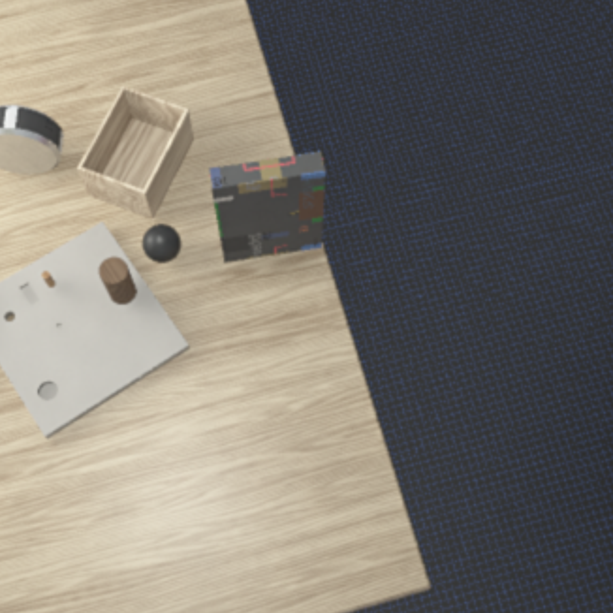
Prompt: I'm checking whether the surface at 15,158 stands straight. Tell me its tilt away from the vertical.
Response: Approximately 0°

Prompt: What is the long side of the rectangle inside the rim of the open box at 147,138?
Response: Approximately 3.9 inches

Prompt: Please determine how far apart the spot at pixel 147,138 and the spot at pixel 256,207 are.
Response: Approximately 8.5 inches

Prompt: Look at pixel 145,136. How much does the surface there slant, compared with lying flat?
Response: Approximately 1°

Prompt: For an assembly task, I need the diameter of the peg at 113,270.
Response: Approximately 1.1 inches

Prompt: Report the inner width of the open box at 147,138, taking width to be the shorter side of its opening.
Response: Approximately 2.7 inches

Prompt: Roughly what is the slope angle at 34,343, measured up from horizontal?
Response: Approximately 0°

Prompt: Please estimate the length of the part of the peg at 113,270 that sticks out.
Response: Approximately 2.1 inches

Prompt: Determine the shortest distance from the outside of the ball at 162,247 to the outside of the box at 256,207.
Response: Approximately 1.6 inches

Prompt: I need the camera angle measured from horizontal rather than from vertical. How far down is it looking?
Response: Approximately 68°

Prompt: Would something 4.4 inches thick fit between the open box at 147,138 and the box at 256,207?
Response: No

